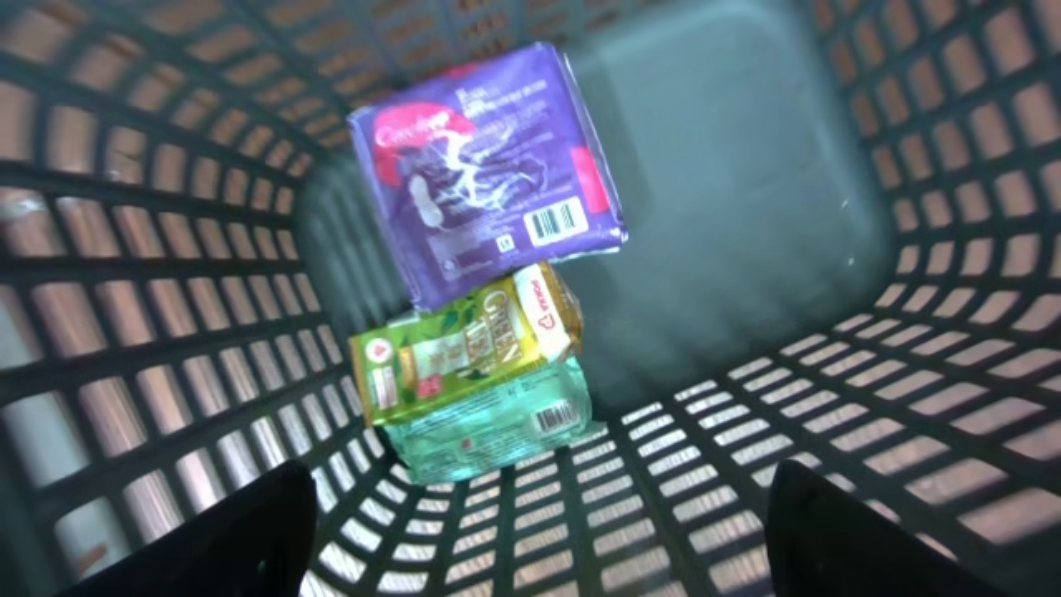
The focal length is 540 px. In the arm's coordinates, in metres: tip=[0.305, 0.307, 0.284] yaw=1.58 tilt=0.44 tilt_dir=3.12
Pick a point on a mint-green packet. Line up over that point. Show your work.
Mint-green packet: at (524, 417)
Spot straight below the gripper: (526, 355)
Error right in the image ≈ 0.000 m
Error up in the image ≈ -0.041 m
Image right, in the arm's axes = (cos(yaw), sin(yaw)) = (cos(1.58), sin(1.58)) = (-0.009, 1.000)
Image up, in the arm's axes = (-sin(yaw), cos(yaw)) = (-1.000, -0.009)
Move = error right * image right + error up * image up = 0.000 * (-0.009, 1.000) + (-0.041) * (-1.000, -0.009) = (0.041, 0.000) m
New position = tip + move = (0.305, 0.307) + (0.041, 0.000) = (0.346, 0.307) m
Distance to move = sqrt(0.041^2 + 0.000^2) = 0.041 m
Lined up before moving (within 0.02 m)? 0.041 >= 0.02, so no
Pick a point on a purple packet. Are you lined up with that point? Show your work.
Purple packet: at (476, 146)
Spot straight below the gripper: (526, 355)
Error right in the image ≈ -0.029 m
Error up in the image ≈ 0.115 m
Image right, in the arm's axes = (cos(yaw), sin(yaw)) = (cos(1.58), sin(1.58)) = (-0.009, 1.000)
Image up, in the arm's axes = (-sin(yaw), cos(yaw)) = (-1.000, -0.009)
Move = error right * image right + error up * image up = -0.029 * (-0.009, 1.000) + 0.115 * (-1.000, -0.009) = (-0.115, -0.030) m
New position = tip + move = (0.305, 0.307) + (-0.115, -0.030) = (0.190, 0.277) m
Distance to move = sqrt((-0.115)^2 + (-0.030)^2) = 0.119 m
Lined up (within 0.02 m)? 0.119 >= 0.02, so no
